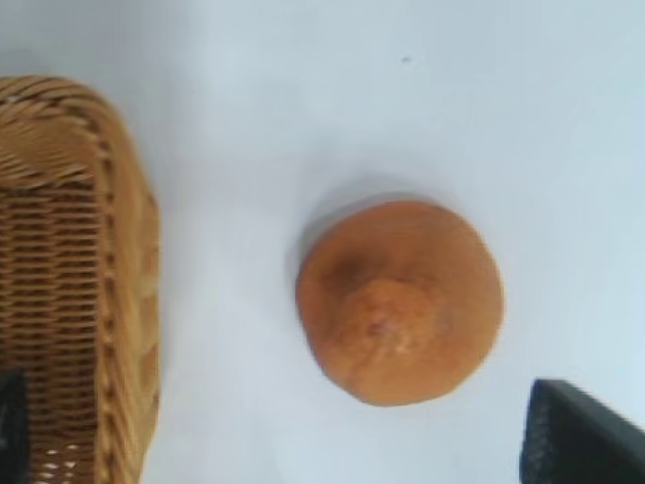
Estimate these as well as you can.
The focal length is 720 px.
The real-world distance between the spot at (32, 81) and the spot at (277, 56) is approximately 11.7 centimeters.
The spot at (277, 56) lies at roughly 32.8 centimeters from the camera.
The spot at (577, 293) lies at roughly 31.1 centimeters from the camera.
The spot at (572, 32) lies at roughly 31.1 centimeters from the camera.
The straight-line distance between the spot at (589, 309) and the spot at (252, 467) is 16.4 centimeters.
The estimated depth of the spot at (32, 81) from the camera is 24.9 centimeters.
Going straight from the spot at (572, 32) to the spot at (42, 134) covers 22.3 centimeters.
The camera is separated from the spot at (42, 134) by 27.7 centimeters.
